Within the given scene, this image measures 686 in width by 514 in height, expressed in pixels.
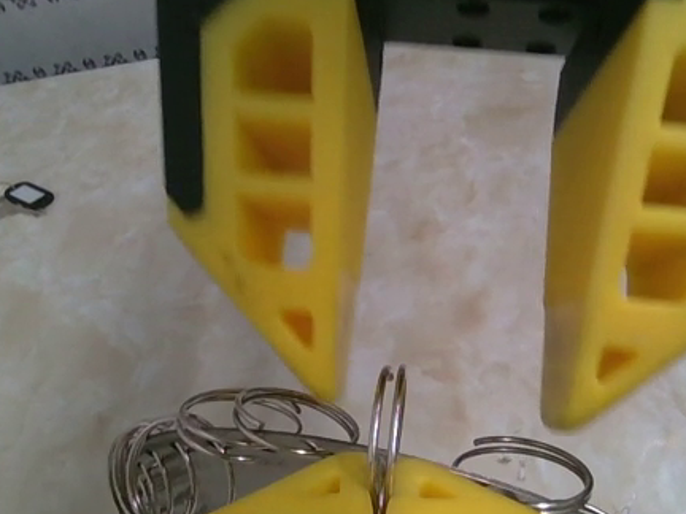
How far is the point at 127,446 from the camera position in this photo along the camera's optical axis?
12.22 inches

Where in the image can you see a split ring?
[386,418]

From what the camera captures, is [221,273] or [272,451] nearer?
[221,273]

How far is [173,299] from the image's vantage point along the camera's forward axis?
1.305ft

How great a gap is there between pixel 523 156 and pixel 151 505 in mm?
306

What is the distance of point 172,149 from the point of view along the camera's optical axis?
88mm

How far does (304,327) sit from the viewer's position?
0.092m

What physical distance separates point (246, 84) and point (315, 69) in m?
0.011

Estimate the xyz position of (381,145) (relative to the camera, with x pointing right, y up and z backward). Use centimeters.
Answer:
(2.9, 8.1, -45.5)

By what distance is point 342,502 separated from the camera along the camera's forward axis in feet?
0.249

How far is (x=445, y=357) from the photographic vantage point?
0.329m

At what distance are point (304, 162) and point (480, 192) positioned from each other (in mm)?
322

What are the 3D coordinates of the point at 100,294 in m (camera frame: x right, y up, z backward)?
(-0.157, -0.024, -0.414)

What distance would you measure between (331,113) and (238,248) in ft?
0.076

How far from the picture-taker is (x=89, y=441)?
1.123ft

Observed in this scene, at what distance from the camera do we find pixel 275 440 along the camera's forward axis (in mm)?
274

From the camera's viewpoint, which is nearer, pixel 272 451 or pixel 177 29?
pixel 177 29

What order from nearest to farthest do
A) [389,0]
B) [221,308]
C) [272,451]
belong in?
1. [389,0]
2. [272,451]
3. [221,308]
